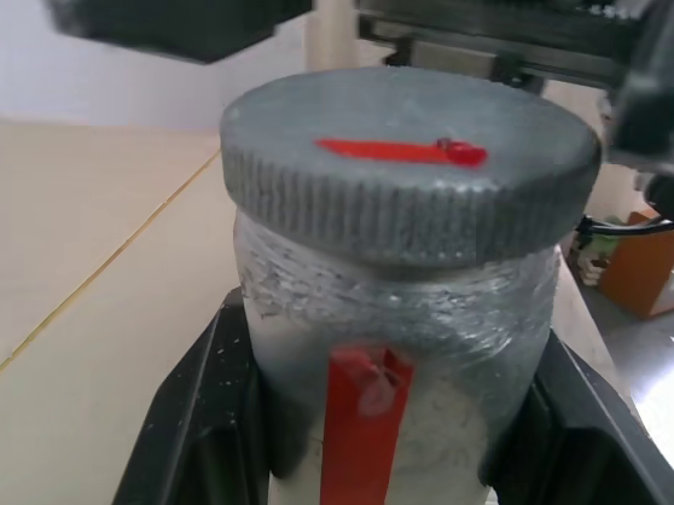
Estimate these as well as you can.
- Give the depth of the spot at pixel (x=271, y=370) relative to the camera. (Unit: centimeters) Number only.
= 6.3
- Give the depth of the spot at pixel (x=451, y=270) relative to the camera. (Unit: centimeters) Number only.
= 5.2
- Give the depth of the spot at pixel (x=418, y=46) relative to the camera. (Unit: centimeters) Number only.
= 10.0
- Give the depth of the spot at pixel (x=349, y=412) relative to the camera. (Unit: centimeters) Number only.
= 5.8
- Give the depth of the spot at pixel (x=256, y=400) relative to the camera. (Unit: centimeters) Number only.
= 6.5
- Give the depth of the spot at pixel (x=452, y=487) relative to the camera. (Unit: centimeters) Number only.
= 6.7
